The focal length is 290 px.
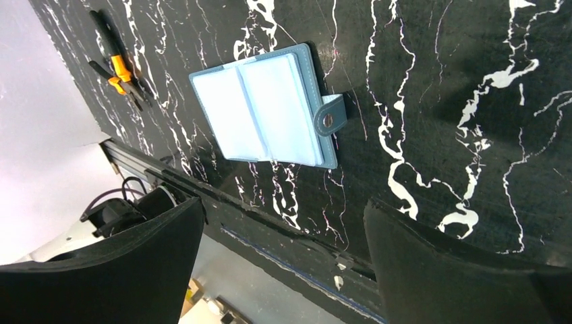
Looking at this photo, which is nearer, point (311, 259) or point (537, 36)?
point (537, 36)

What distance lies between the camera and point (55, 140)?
0.66 metres

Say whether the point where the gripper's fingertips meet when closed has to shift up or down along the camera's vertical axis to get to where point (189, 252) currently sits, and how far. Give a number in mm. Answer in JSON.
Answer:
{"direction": "down", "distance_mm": 19}

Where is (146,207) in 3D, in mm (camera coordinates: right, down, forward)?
(-257, 78, 532)

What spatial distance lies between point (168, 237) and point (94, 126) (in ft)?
2.50

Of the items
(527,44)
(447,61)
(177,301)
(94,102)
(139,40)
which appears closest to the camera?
(177,301)

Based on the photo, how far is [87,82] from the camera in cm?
58.0

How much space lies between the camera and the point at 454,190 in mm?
197

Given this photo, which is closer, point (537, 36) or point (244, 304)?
point (537, 36)

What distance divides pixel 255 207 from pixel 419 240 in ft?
1.06

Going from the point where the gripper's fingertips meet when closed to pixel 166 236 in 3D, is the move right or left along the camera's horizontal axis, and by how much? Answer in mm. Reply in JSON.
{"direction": "left", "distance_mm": 40}

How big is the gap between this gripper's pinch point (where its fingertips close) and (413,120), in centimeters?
10.6

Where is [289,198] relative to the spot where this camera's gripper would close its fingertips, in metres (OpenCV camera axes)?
(0.005, 0.019, 0.183)

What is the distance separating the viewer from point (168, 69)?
1.161 feet

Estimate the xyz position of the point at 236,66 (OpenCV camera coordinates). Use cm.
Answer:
(-4.5, -8.9, 26.3)

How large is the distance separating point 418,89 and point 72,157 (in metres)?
0.80

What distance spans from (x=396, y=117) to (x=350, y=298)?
0.848 feet

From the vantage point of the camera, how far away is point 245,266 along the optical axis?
1.785 feet

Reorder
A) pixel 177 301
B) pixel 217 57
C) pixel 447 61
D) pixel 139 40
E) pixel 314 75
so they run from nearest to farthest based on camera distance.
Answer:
pixel 177 301, pixel 447 61, pixel 314 75, pixel 217 57, pixel 139 40

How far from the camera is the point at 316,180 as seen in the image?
0.937ft

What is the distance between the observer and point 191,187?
0.51 m

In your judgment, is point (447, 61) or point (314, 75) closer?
point (447, 61)

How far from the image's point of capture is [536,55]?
136 millimetres

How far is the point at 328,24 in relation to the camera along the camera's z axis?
0.637 ft

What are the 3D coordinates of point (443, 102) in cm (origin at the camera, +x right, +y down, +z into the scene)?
(9.4, -3.7, 17.3)

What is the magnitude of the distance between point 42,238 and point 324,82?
32.14 inches

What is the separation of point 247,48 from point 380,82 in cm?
12.3
